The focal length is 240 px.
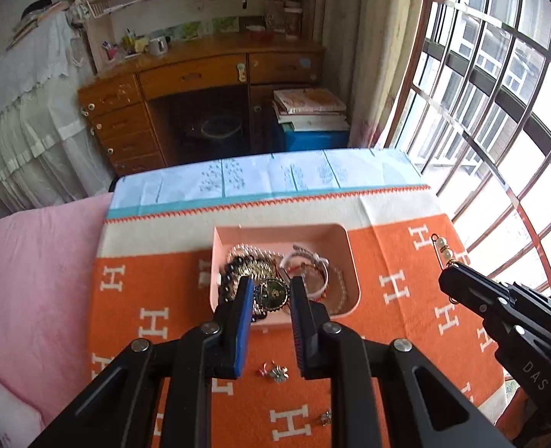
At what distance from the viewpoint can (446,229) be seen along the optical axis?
1.205ft

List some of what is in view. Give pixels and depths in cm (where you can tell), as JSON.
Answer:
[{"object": "pink tray", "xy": [345, 247], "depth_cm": 30.7}, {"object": "orange H-patterned cloth", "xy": [392, 322], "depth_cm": 28.0}, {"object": "barred window", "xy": [508, 131]}, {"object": "pink bedspread", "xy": [29, 284]}, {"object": "round gold-and-black brooch", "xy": [274, 292], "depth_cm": 12.2}, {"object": "tiny stud", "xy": [325, 417]}]

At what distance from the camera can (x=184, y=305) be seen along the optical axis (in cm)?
29.2

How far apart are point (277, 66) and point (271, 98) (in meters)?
0.17

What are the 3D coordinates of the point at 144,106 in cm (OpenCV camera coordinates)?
(-62.0, -55.2, 88.3)

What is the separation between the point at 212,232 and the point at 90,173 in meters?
1.18

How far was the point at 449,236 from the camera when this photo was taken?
1.179 feet

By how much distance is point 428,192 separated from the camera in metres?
0.42

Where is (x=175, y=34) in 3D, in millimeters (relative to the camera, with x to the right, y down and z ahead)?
(-607, -1153, 984)

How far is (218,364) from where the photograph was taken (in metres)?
0.07

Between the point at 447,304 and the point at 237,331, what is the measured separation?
0.37 meters

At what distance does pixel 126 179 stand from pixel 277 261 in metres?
0.37

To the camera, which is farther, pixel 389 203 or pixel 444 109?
pixel 444 109

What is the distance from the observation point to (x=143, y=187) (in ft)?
1.36

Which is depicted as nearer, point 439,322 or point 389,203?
point 439,322

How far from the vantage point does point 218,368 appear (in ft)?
0.21

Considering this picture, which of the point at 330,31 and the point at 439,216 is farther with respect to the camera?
the point at 330,31

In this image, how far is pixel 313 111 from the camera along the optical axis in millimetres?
800
